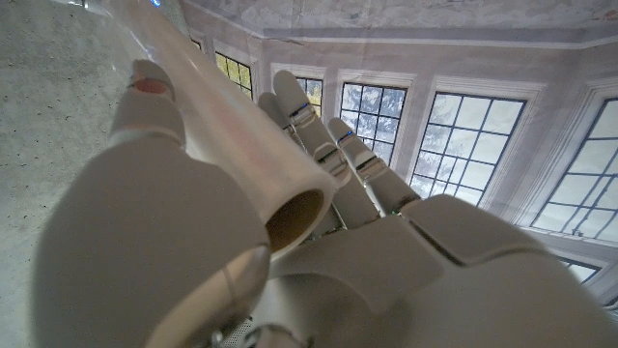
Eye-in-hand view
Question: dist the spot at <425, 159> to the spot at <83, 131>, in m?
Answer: Somewhere around 1.058 m.

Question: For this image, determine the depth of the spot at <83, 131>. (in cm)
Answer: The camera is 70.2 cm from the spot at <83, 131>.

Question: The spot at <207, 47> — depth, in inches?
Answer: Roughly 31.5 in from the viewpoint.

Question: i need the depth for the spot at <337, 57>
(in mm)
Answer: 587 mm from the camera.

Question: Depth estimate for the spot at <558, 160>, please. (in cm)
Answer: It's about 45.9 cm away.

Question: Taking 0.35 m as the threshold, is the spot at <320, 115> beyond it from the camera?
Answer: Yes.

